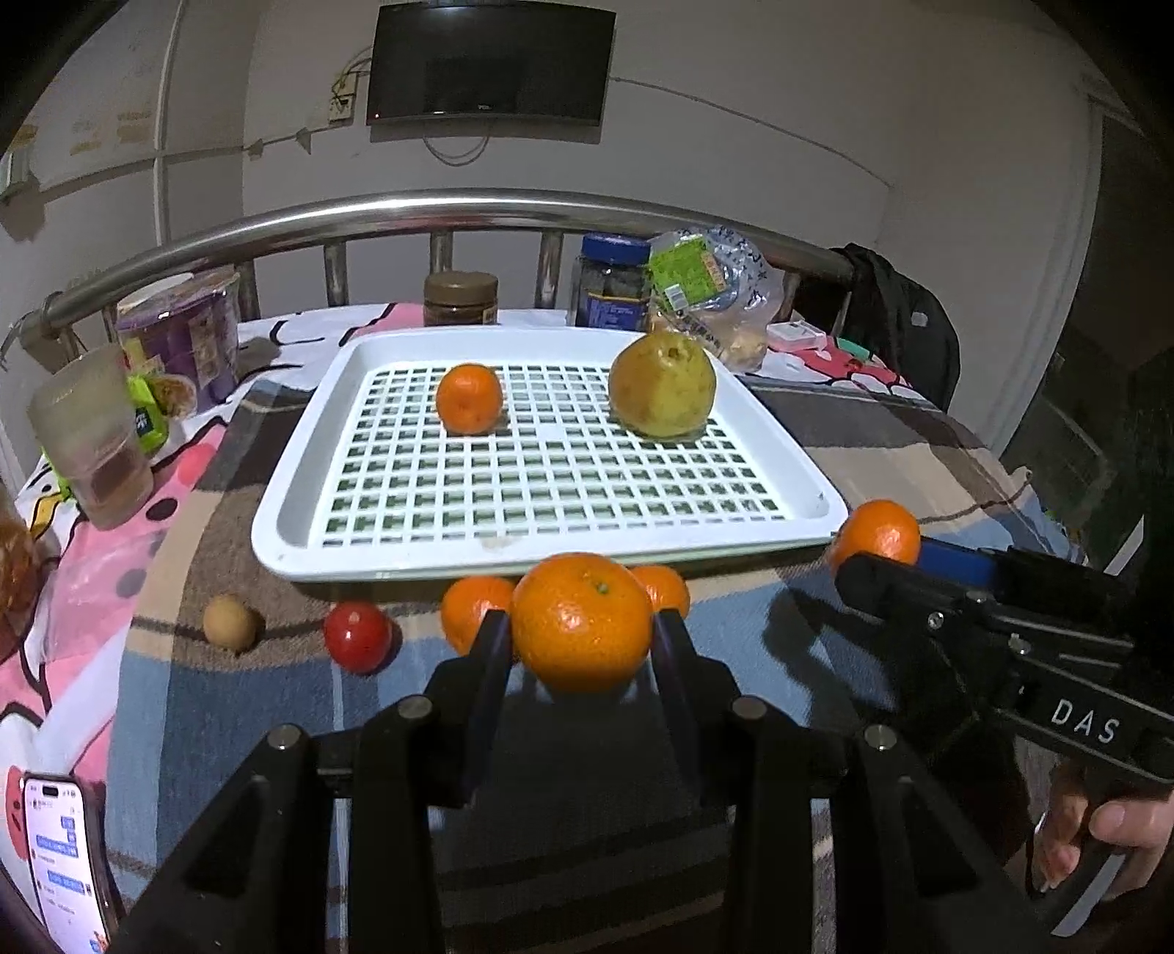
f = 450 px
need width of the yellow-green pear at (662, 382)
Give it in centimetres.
About 7.0cm.

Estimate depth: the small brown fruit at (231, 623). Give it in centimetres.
About 14.8cm.

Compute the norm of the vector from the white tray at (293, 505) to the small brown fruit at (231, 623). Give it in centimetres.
About 6.8cm.

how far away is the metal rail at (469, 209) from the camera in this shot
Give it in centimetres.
About 45.4cm.

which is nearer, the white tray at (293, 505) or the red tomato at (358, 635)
The red tomato.

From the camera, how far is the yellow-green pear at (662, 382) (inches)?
About 10.3in.

